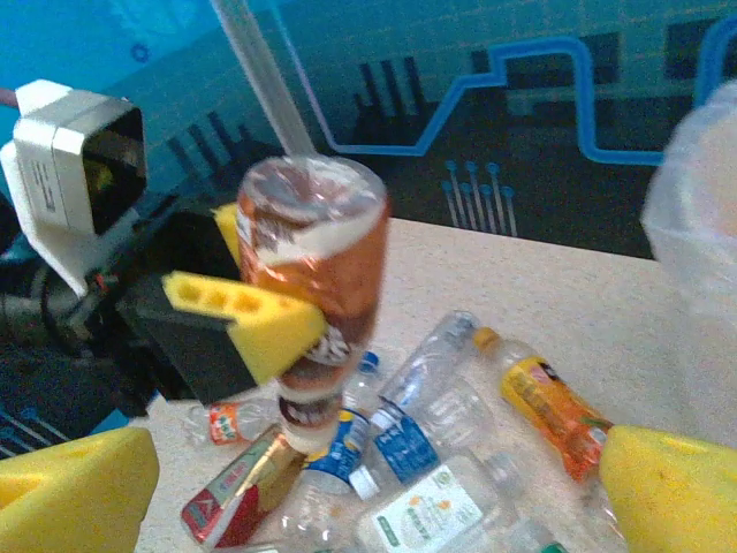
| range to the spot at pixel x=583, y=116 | 20.8 in |
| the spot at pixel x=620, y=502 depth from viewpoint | 3.4 in |
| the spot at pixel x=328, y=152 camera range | 35.0 in |
